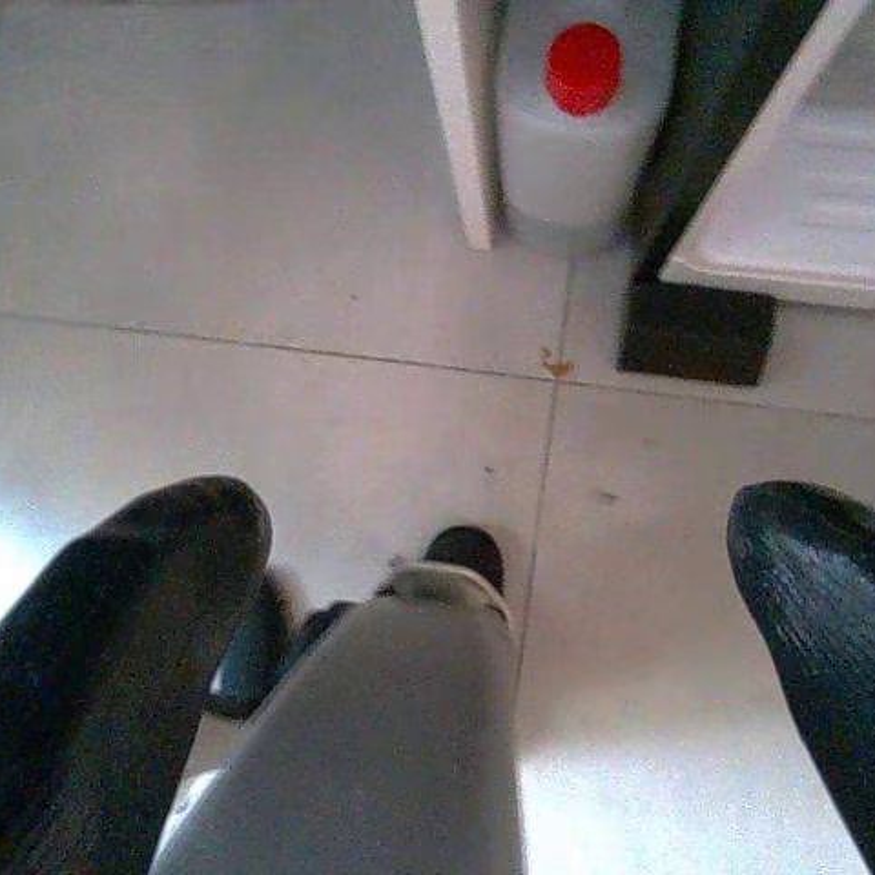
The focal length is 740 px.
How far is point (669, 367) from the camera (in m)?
0.602
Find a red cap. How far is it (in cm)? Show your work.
Location: (584, 108)
Edges: (545, 70), (622, 70)
Size in pixels = 622 − 545 = 77 px
True size ≈ 4.1 cm
Distance from the camera = focal length × true size / size in pixels = 740 × 4.1 / 77 = 39.4 cm
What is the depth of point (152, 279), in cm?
65.8
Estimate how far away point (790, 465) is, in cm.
59.7
